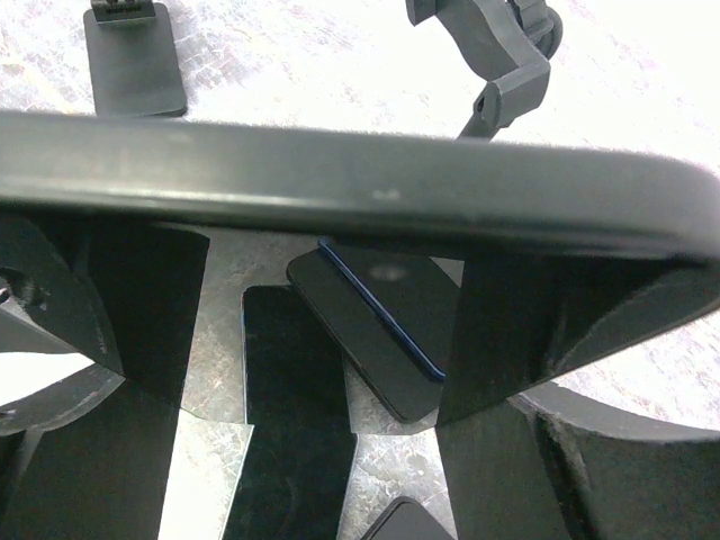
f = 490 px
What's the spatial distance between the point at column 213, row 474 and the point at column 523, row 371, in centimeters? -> 29
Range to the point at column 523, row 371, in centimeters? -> 7
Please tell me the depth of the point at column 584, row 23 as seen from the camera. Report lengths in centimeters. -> 50
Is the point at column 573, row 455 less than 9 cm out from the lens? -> yes
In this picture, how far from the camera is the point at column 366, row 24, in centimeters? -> 45
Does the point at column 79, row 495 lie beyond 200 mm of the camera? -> no
